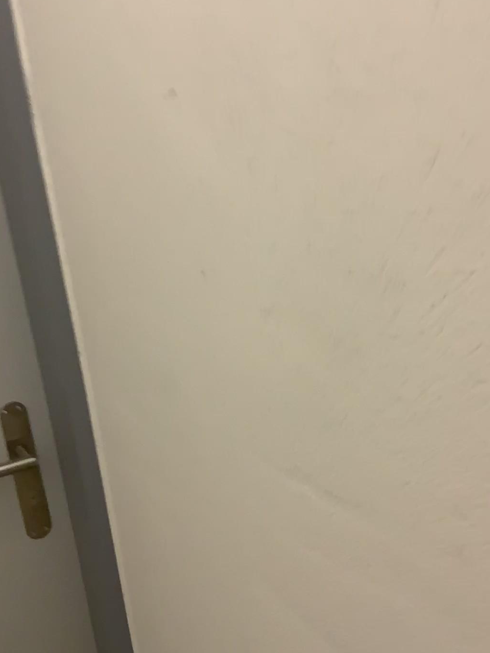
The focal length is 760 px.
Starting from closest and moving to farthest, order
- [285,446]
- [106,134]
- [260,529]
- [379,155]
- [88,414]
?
[379,155] → [285,446] → [260,529] → [106,134] → [88,414]

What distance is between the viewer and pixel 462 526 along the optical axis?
48 cm

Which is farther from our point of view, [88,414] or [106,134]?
[88,414]

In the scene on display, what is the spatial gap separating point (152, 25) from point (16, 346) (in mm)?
632

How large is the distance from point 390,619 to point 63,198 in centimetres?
66

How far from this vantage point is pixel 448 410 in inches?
18.2

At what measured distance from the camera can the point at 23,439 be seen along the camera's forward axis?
120cm

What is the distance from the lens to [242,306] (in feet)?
2.13

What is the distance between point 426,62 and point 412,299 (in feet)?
0.45

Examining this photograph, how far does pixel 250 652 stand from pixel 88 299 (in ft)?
1.55

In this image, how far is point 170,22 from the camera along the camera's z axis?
2.12 feet

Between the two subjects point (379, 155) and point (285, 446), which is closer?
point (379, 155)

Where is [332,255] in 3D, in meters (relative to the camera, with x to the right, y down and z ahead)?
(0.06, -0.05, 0.52)

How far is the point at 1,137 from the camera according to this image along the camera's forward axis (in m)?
1.05

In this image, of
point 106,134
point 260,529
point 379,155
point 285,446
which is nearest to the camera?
point 379,155

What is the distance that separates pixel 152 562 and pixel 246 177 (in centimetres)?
64

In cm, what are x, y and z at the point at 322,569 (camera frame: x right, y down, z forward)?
(7, 21, 65)

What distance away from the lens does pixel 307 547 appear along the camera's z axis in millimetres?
659

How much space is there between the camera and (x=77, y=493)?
117 centimetres

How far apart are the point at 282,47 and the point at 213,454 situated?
422mm

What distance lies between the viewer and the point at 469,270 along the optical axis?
0.42 metres

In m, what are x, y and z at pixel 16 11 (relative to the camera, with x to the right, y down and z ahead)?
(-0.28, -0.39, 0.95)
